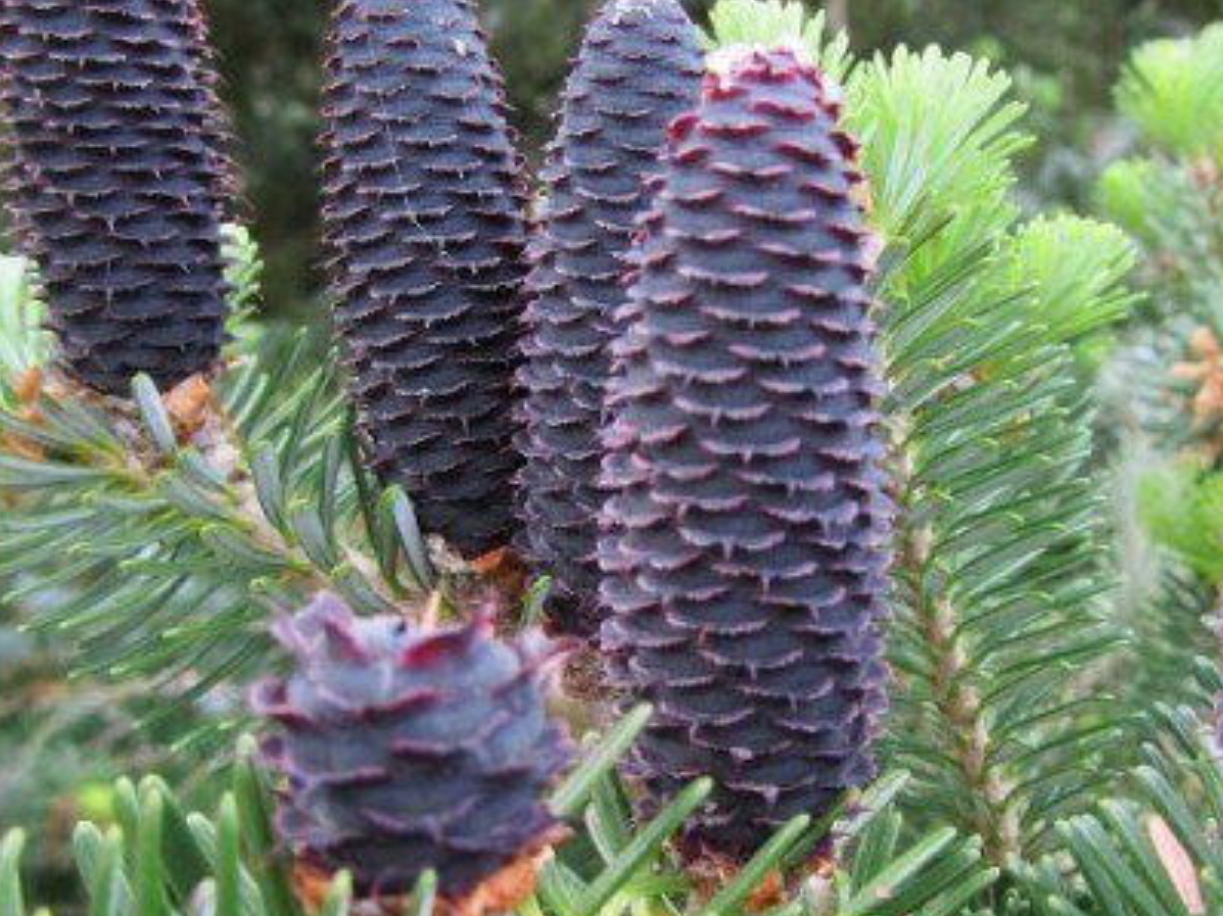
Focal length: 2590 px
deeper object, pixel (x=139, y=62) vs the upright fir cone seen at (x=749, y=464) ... pixel (x=139, y=62)
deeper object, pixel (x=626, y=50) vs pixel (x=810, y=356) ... pixel (x=626, y=50)
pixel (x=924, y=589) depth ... 31.2 cm
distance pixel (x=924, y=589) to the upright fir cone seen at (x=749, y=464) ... 8.3 cm
